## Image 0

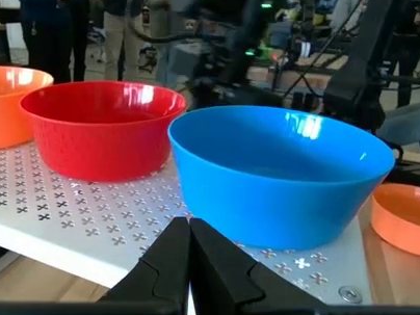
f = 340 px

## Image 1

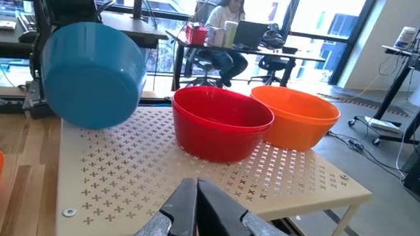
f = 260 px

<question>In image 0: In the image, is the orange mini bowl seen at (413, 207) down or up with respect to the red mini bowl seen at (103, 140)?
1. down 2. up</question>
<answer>1.</answer>
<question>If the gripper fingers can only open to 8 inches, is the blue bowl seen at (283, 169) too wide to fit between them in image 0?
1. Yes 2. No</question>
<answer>2.</answer>
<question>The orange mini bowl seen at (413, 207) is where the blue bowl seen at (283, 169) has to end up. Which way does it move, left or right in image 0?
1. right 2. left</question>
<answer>1.</answer>
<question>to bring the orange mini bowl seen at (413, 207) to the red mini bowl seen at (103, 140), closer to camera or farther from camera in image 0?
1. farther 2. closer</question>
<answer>2.</answer>
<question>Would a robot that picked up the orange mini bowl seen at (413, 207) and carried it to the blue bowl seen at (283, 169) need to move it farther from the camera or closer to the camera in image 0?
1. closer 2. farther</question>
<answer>1.</answer>
